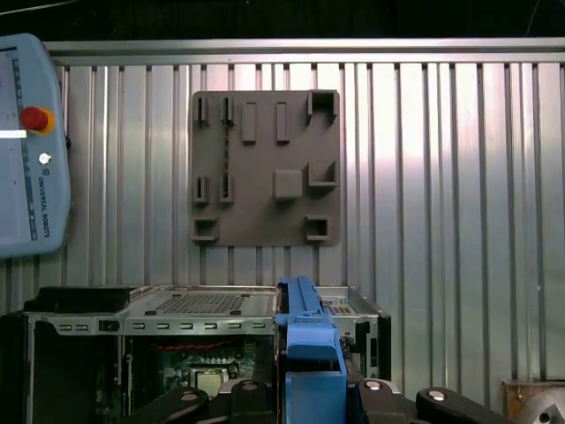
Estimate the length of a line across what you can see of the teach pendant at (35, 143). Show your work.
True size ≈ 28.8 cm
Edges: (35, 37), (35, 254)
Apparent size = 254 − 37 = 217 px
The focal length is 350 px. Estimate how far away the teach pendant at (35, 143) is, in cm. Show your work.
Distance from the camera = focal length × true size ÷ apparent size = 350 × 28.8 ÷ 217 = 46.5 cm
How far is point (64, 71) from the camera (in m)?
0.50
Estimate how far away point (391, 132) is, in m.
0.50
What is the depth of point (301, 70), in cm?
49.8
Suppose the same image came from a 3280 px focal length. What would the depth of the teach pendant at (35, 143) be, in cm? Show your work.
Distance from the camera = focal length × true size ÷ apparent size = 3280 × 28.8 ÷ 217 = 435.3 cm
